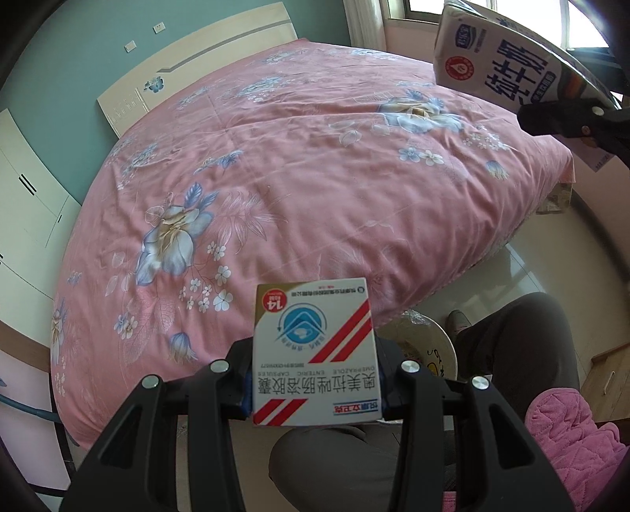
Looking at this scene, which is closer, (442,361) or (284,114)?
(442,361)

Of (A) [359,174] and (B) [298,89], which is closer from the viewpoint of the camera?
(A) [359,174]

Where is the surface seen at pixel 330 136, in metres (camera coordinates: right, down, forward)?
(0.027, -0.261, 0.455)

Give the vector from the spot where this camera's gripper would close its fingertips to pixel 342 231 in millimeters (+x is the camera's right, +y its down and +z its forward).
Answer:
(33, -75, 190)

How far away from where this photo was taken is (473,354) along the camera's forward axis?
0.454 metres

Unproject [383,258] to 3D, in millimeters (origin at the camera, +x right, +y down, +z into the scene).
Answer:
(87, -4, 312)

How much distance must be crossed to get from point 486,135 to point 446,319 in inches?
23.31

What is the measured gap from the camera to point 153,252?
0.400m

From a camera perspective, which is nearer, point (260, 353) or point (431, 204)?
point (260, 353)

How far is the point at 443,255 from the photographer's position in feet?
1.083

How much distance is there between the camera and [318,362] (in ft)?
0.246

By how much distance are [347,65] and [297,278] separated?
0.950 metres

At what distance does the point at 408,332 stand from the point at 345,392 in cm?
57.8

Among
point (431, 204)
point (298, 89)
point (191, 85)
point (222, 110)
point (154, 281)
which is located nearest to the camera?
point (431, 204)

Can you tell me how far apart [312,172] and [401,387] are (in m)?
0.390

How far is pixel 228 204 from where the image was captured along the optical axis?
0.405 metres

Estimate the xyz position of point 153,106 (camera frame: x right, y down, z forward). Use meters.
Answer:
(-1.365, -1.286, 1.341)

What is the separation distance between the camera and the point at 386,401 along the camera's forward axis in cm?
6.6

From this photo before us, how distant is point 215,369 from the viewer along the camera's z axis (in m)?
0.072

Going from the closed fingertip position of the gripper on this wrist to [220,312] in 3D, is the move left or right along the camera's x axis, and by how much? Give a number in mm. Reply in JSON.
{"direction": "left", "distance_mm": 131}

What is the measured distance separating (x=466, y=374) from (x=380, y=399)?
0.622 metres

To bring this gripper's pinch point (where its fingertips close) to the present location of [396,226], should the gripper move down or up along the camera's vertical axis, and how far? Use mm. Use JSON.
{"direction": "up", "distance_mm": 83}

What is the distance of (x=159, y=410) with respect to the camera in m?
0.051

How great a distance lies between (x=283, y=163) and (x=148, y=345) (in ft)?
1.334

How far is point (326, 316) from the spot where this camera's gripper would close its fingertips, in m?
0.049

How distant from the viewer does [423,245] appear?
317mm

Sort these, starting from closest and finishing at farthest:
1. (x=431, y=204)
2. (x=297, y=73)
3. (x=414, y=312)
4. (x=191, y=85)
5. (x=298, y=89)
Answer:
(x=431, y=204) → (x=414, y=312) → (x=298, y=89) → (x=297, y=73) → (x=191, y=85)
